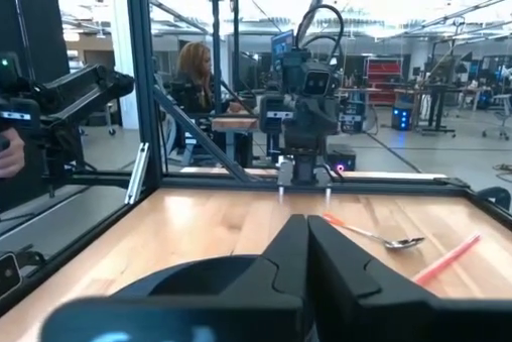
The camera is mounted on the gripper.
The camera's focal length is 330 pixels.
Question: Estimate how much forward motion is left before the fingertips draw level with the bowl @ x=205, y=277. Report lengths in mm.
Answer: Around 229 mm forward.

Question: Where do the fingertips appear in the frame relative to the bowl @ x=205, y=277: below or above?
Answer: The fingertips appear above the bowl @ x=205, y=277 in the frame.

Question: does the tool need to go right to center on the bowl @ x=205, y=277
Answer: nope

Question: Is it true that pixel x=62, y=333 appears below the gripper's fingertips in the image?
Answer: Yep.

